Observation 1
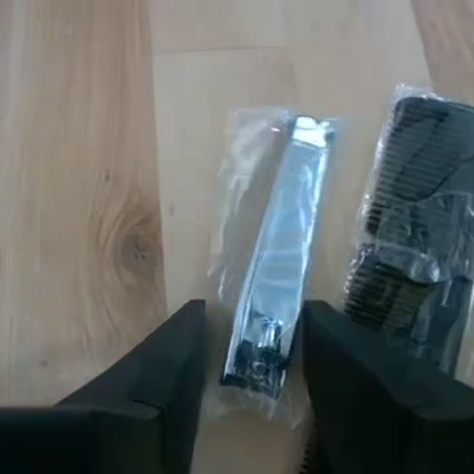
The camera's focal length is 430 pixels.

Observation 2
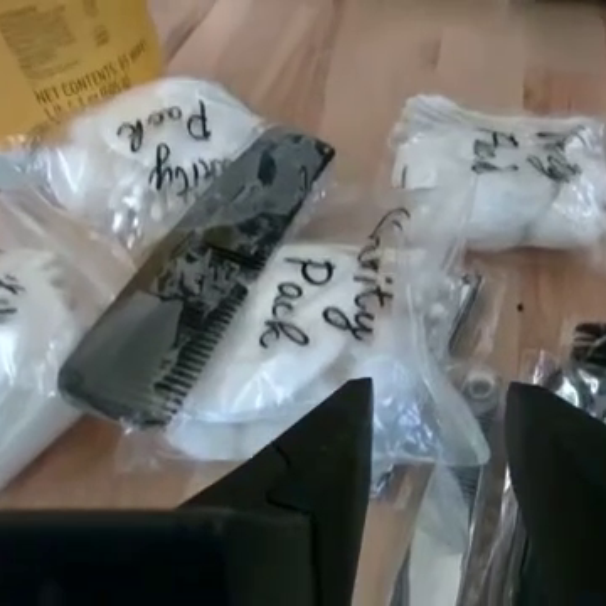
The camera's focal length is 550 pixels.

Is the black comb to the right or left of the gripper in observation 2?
Left
